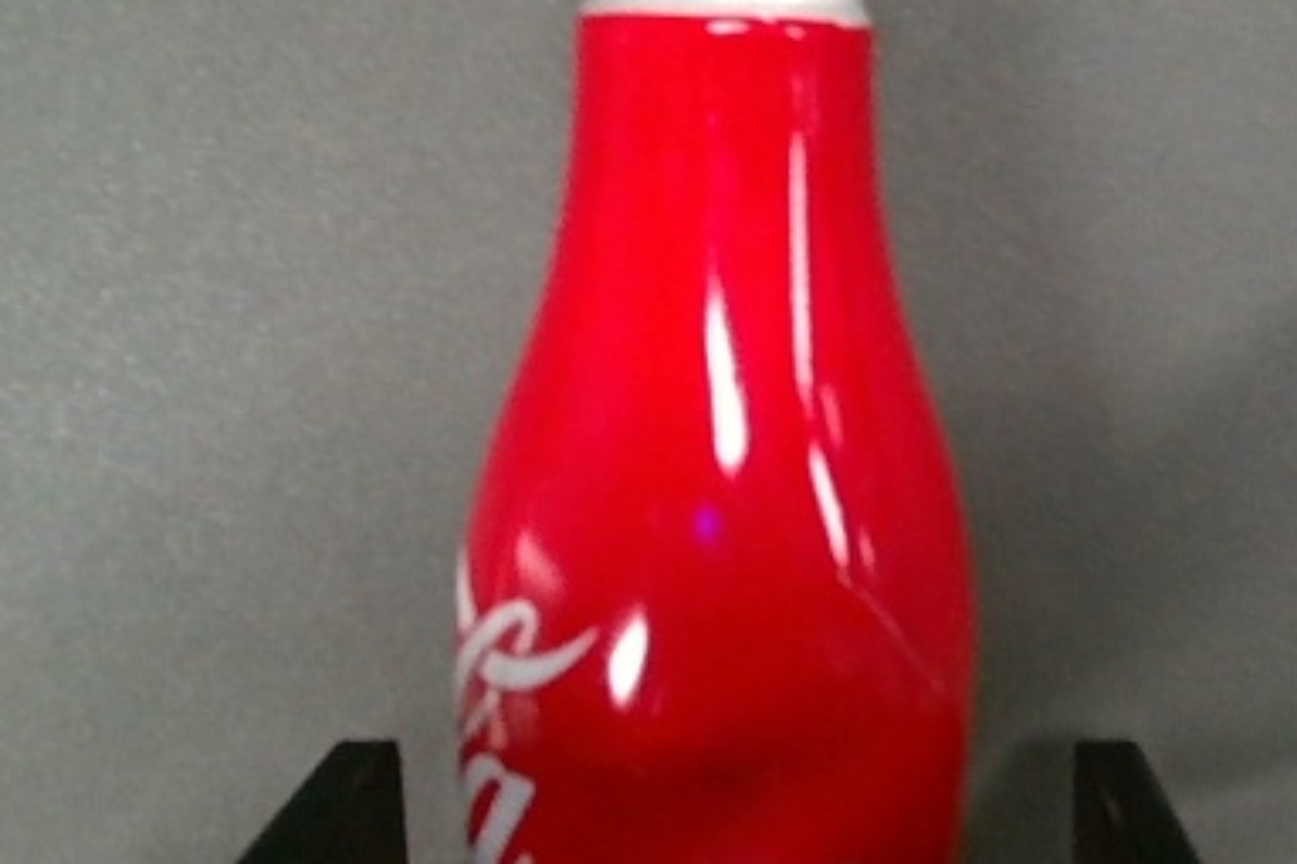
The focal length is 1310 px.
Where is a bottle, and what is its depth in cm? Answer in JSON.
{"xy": [716, 564], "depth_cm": 10.6}
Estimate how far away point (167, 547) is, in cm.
16.0
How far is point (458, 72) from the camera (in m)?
0.147
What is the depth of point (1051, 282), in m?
0.148
